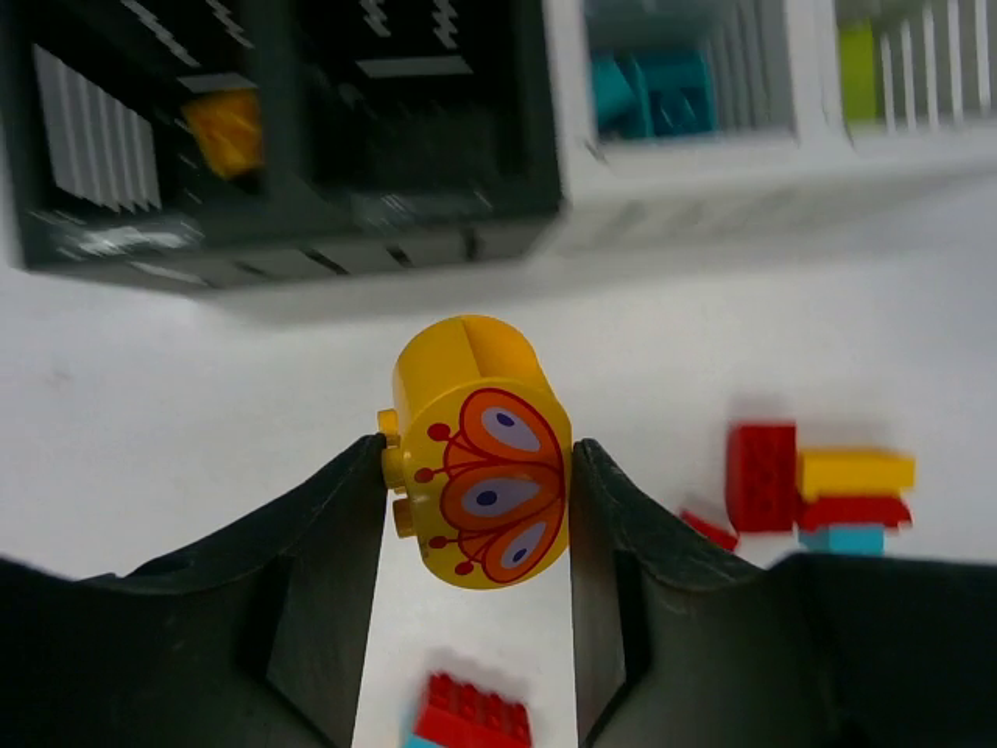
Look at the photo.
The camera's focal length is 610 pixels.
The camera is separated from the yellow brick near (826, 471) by 32.6 centimetres.
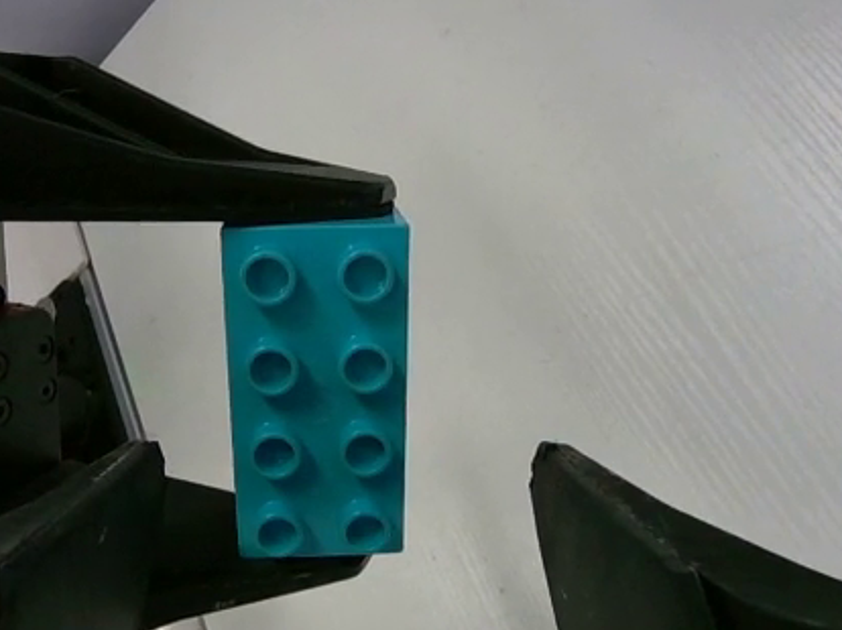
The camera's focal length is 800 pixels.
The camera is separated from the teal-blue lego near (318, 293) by 13.6 centimetres.
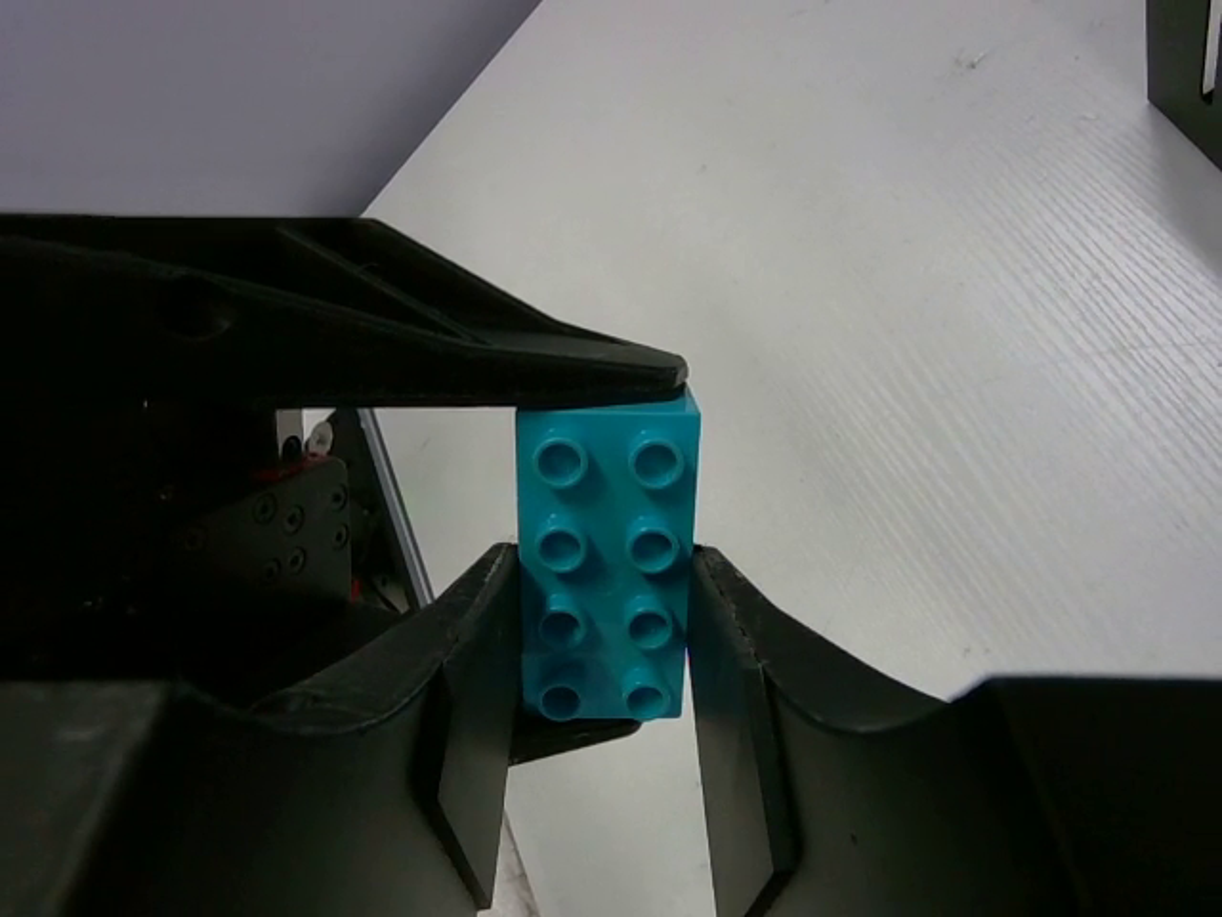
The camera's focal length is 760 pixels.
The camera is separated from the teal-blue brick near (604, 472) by 13.0 centimetres.
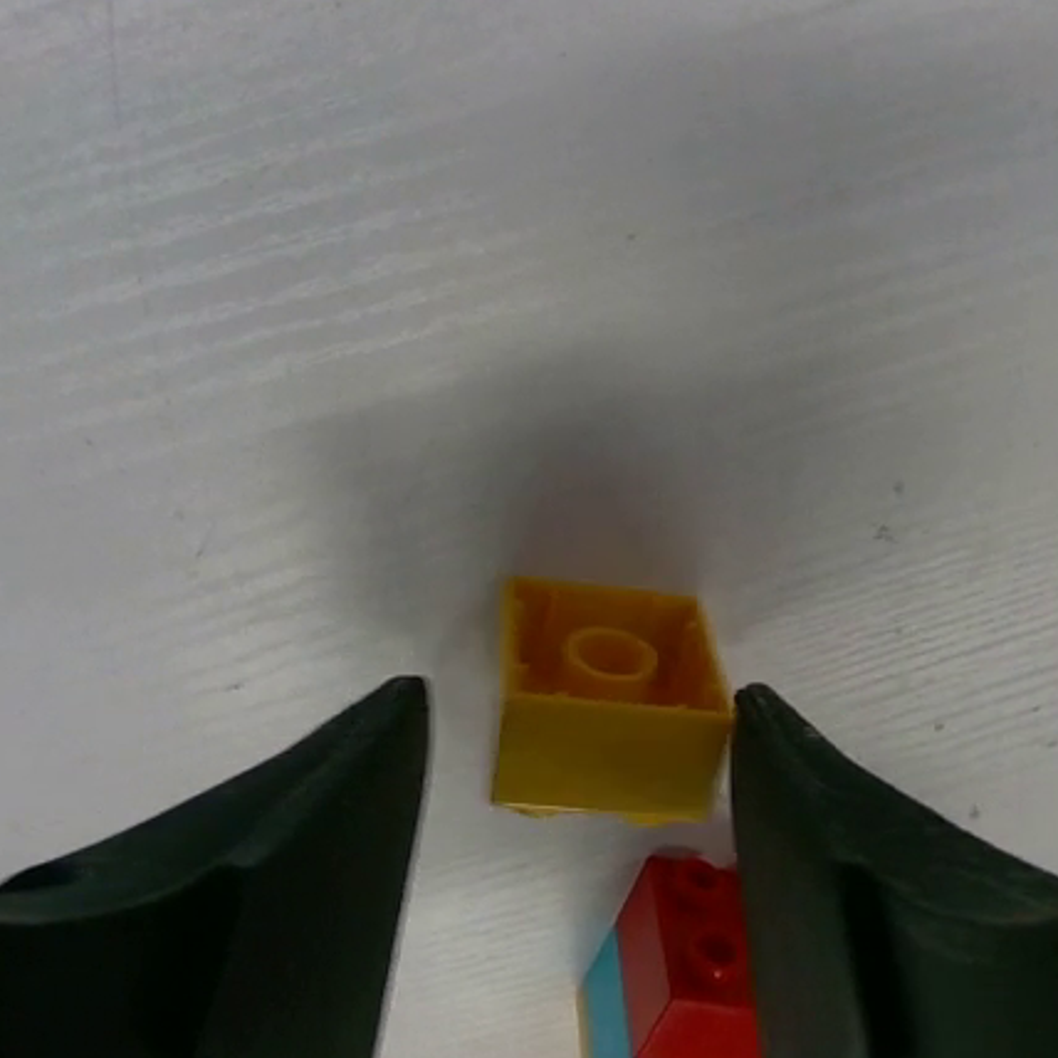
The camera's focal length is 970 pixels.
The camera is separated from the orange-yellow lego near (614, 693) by 13.4 centimetres.
